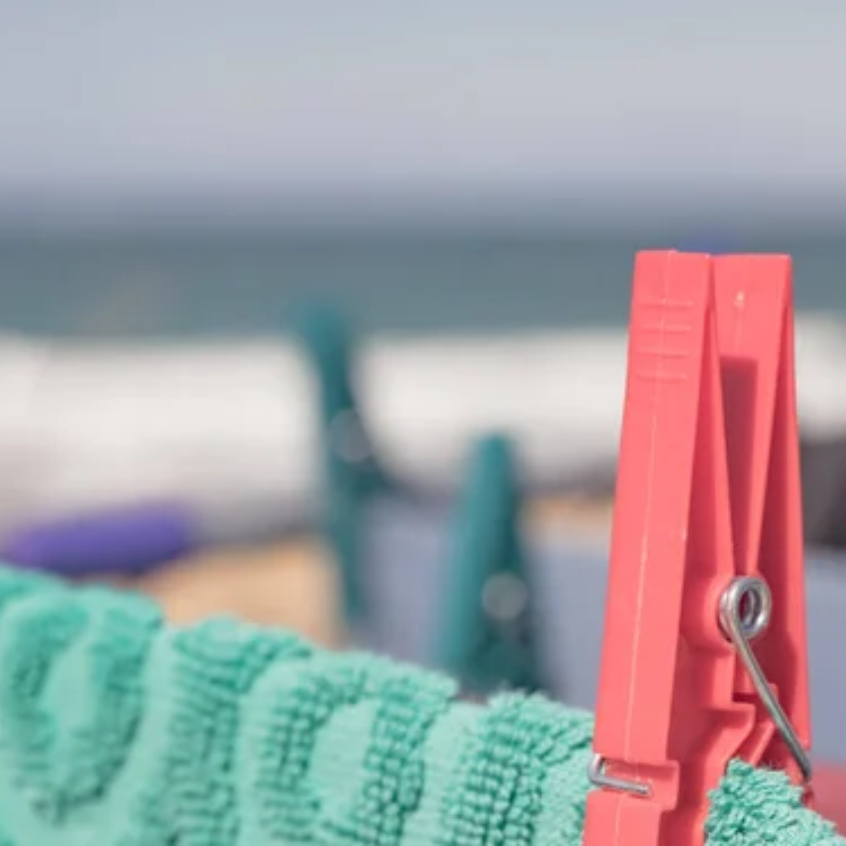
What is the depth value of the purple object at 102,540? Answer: The purple object at 102,540 is at a depth of 62.8 cm.
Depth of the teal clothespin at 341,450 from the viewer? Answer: The z-distance from the camera to the teal clothespin at 341,450 is 54.0 cm.
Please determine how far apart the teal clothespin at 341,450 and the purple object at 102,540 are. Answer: The segment joining the teal clothespin at 341,450 and the purple object at 102,540 has a length of 11.4 cm.
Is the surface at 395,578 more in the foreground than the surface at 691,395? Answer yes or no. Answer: No
